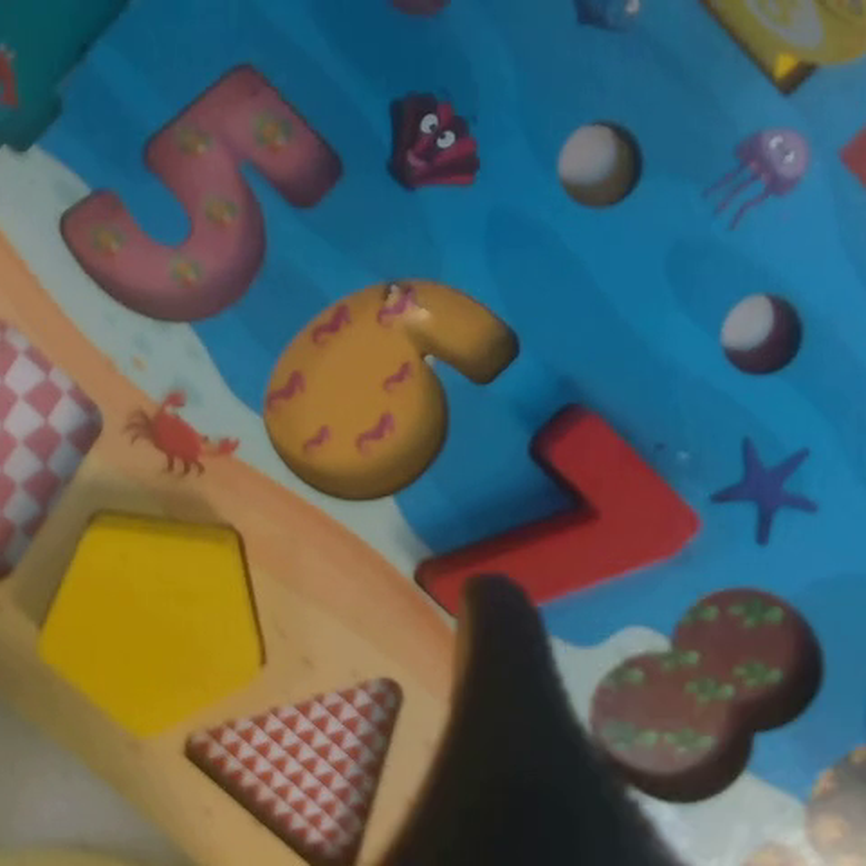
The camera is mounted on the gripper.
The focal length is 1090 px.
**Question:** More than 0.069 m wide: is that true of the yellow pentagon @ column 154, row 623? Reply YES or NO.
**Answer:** NO.

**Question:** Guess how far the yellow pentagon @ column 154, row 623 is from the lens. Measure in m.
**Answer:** Looks like 0.173 m.

